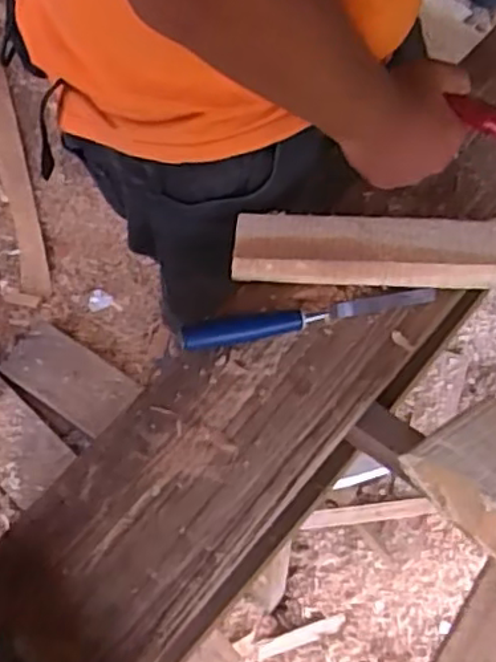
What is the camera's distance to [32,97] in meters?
1.61

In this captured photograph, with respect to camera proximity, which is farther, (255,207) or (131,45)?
(255,207)

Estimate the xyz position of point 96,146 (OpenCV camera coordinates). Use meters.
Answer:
(-0.133, -0.161, 0.662)

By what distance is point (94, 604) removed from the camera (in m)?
0.57

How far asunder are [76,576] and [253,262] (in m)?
0.30

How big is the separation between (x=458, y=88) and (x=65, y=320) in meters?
0.91

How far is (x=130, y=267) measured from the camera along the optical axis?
1441mm

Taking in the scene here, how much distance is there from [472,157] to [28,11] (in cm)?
42.3

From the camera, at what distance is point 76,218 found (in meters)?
1.49

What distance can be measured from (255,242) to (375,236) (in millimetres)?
105

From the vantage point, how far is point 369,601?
1222mm

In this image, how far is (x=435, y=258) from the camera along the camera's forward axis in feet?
2.14

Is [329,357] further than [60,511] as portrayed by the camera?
Yes

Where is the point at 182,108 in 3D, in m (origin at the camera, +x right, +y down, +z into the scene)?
(-0.051, -0.173, 0.592)

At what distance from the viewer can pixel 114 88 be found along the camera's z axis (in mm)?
592

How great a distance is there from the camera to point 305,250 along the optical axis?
65.9 cm

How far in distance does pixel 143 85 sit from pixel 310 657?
95.0cm

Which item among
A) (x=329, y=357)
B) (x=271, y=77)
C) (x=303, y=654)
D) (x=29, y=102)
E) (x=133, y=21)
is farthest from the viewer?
(x=29, y=102)

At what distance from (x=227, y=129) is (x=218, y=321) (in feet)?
0.52

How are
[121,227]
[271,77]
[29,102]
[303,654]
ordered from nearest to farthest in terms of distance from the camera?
[271,77]
[303,654]
[121,227]
[29,102]

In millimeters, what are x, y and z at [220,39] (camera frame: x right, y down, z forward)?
(-16, -165, 434)

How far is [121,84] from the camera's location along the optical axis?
23.07 inches
